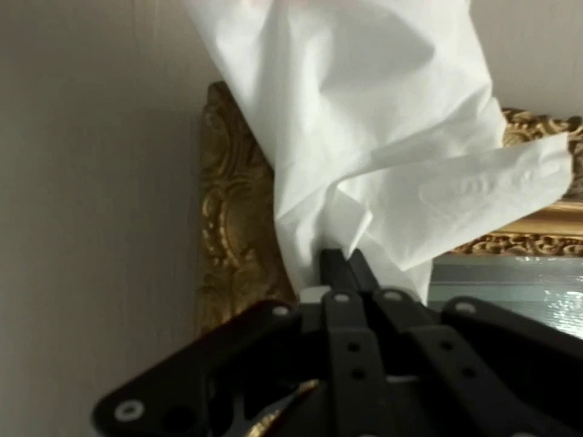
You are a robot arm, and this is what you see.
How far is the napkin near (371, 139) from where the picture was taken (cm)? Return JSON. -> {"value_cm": 16.6}
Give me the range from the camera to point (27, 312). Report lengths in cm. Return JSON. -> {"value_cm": 18.3}
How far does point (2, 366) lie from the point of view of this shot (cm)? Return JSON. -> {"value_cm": 18.1}
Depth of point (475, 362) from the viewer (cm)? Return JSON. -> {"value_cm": 9.5}
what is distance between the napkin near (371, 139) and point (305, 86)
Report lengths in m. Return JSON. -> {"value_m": 0.032}
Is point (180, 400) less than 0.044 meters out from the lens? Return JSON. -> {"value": false}
